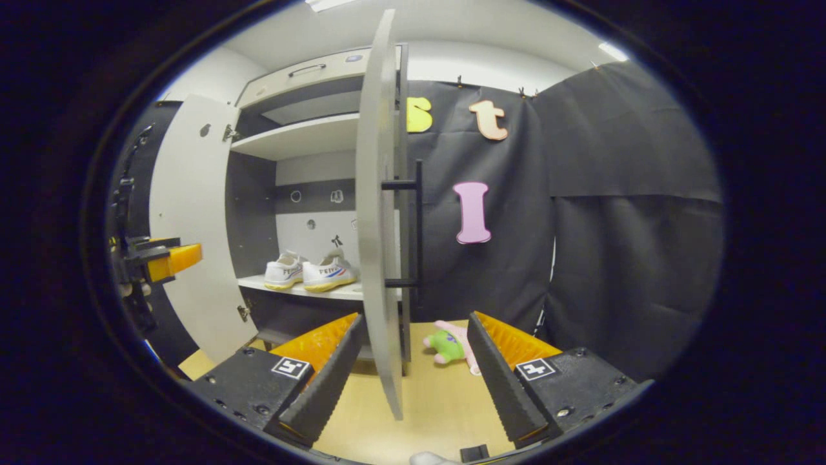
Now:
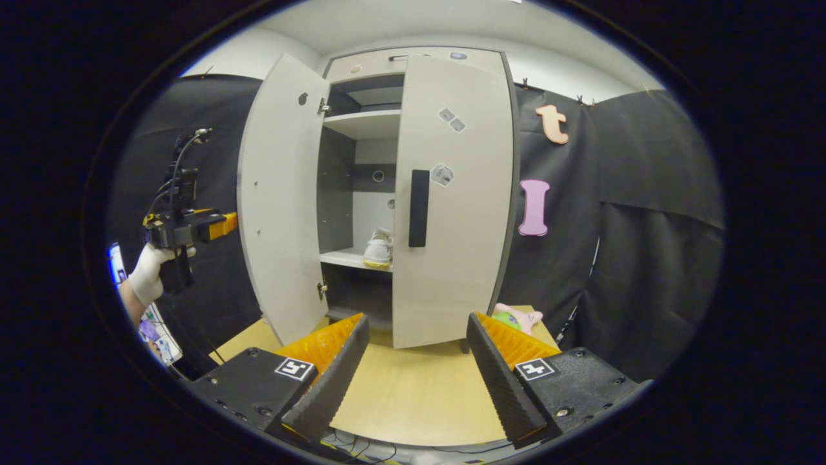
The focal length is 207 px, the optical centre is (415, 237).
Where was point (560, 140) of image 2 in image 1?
[498, 136]
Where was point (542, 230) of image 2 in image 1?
[484, 236]
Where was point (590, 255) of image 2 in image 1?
[547, 256]
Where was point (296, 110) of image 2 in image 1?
[198, 142]
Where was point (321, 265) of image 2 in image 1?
[240, 289]
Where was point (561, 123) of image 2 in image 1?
[499, 117]
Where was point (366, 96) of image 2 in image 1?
[283, 114]
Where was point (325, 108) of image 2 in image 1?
[232, 134]
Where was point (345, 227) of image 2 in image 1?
[269, 251]
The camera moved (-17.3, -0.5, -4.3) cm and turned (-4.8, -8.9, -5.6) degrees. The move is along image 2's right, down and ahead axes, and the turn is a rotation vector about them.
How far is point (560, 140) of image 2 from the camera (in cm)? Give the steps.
Same point in image 1: (498, 136)
Lens distortion: too large to triangulate
Depth by eye ≈ 77.4 cm
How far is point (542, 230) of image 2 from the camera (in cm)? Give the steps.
Same point in image 1: (484, 236)
Lens distortion: too large to triangulate
Depth by eye ≈ 90.6 cm
